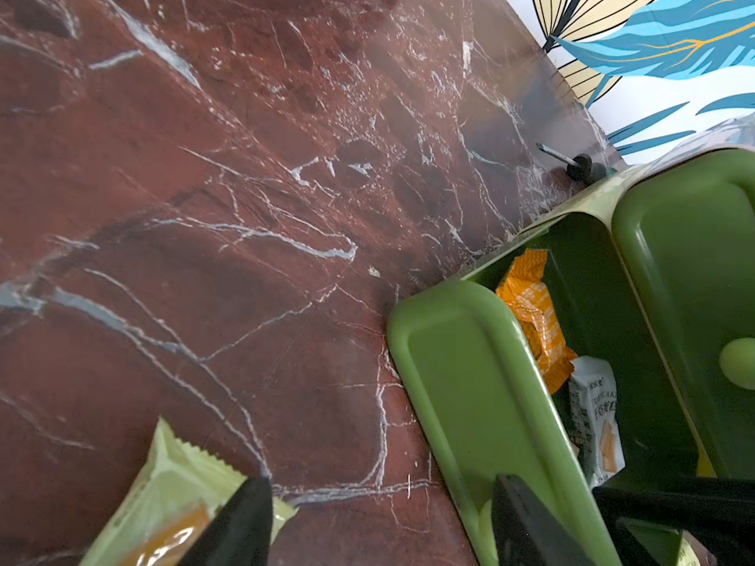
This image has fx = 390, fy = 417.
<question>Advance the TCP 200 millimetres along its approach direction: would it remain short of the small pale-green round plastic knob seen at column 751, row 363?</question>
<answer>no</answer>
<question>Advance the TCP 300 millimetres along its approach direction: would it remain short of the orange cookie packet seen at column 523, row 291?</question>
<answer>no</answer>
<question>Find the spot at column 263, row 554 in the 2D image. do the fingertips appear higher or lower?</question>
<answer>The fingertips are higher in the 2D image.</answer>
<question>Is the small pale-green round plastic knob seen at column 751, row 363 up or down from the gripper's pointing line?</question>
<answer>To aim directly at the small pale-green round plastic knob seen at column 751, row 363, the end effector must shift, in its own frame, down.</answer>
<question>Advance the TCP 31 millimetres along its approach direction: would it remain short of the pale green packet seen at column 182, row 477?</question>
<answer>no</answer>
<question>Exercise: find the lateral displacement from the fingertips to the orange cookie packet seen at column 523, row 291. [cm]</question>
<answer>Around 8.9 centimetres right.</answer>
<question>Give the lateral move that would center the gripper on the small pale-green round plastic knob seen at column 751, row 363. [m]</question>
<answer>Roughly 0.188 metres right for the small pale-green round plastic knob seen at column 751, row 363.</answer>
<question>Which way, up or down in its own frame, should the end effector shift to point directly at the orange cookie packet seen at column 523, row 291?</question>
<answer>In the gripper frame, pointing straight at the orange cookie packet seen at column 523, row 291 requires the gripper to move down.</answer>
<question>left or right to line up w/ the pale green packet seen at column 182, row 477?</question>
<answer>I'm going with left.</answer>
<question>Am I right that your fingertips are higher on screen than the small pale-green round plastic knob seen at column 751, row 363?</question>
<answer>No.</answer>
